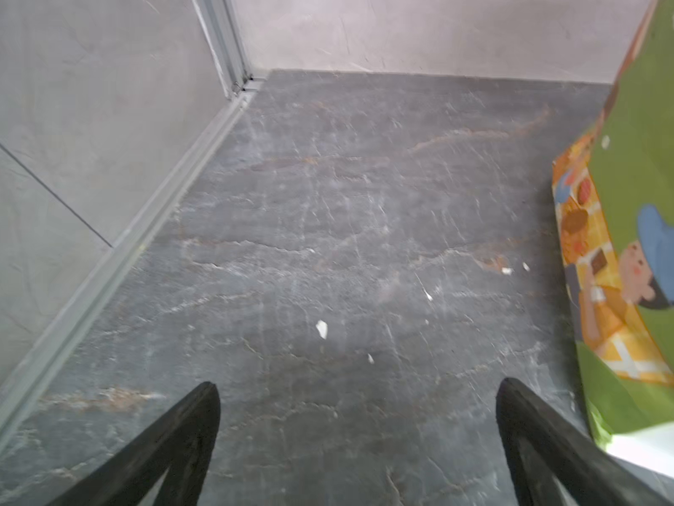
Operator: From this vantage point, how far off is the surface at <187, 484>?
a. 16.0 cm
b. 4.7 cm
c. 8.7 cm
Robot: c
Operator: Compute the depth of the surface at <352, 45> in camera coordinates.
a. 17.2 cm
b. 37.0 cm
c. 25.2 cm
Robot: b
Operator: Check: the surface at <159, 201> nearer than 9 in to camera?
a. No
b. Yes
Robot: a
